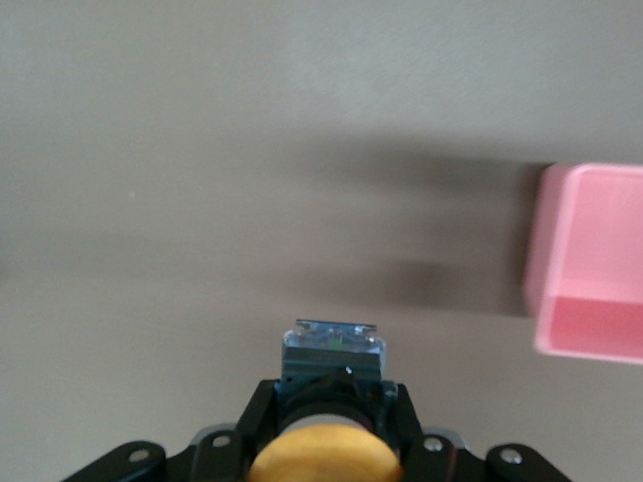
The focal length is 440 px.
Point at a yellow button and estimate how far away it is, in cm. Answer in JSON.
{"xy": [319, 471], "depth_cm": 10.2}
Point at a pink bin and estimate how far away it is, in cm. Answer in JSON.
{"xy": [626, 284], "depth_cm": 30.6}
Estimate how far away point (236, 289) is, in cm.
34.4
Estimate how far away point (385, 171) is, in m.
0.30
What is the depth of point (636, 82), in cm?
27.0
